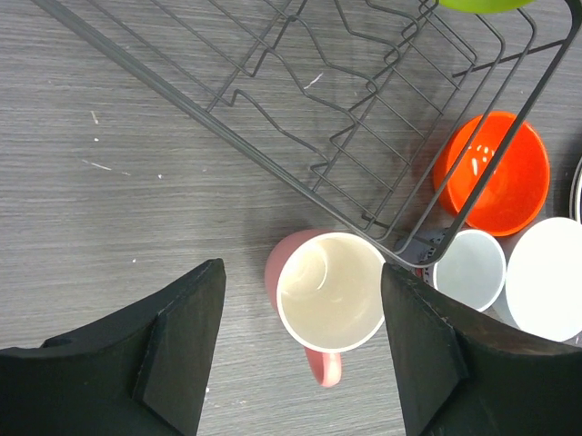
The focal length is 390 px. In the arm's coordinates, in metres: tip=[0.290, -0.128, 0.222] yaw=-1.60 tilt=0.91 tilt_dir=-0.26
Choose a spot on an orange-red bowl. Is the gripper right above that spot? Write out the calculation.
Orange-red bowl: pixel (510, 202)
Where the gripper would land: (238, 242)
Gap right in the picture ≈ 0.254 m
Gap up in the picture ≈ 0.035 m
Picture right, in the arm's axes = (cos(yaw), sin(yaw)) = (cos(-1.60), sin(-1.60)) = (-0.029, -1.000)
Picture up, in the arm's axes = (-sin(yaw), cos(yaw)) = (1.000, -0.029)
Move = gap right · picture right + gap up · picture up = 0.254 · (-0.029, -1.000) + 0.035 · (1.000, -0.029) = (0.028, -0.255) m
New position = tip + move = (0.290, -0.128) + (0.028, -0.255) = (0.318, -0.383) m
Length of the move = √(0.028² + (-0.255)²) = 0.257 m
Lined up (within 0.02 m)? 0.257 ≥ 0.02, so no
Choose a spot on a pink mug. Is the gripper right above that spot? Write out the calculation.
Pink mug: pixel (326, 263)
Where the gripper would land: (238, 242)
Gap right in the picture ≈ 0.079 m
Gap up in the picture ≈ -0.022 m
Picture right, in the arm's axes = (cos(yaw), sin(yaw)) = (cos(-1.60), sin(-1.60)) = (-0.029, -1.000)
Picture up, in the arm's axes = (-sin(yaw), cos(yaw)) = (1.000, -0.029)
Move = gap right · picture right + gap up · picture up = 0.079 · (-0.029, -1.000) + (-0.022) · (1.000, -0.029) = (-0.024, -0.078) m
New position = tip + move = (0.290, -0.128) + (-0.024, -0.078) = (0.266, -0.206) m
Length of the move = √((-0.024)² + (-0.078)²) = 0.082 m
Lined up (within 0.02 m)? 0.082 ≥ 0.02, so no
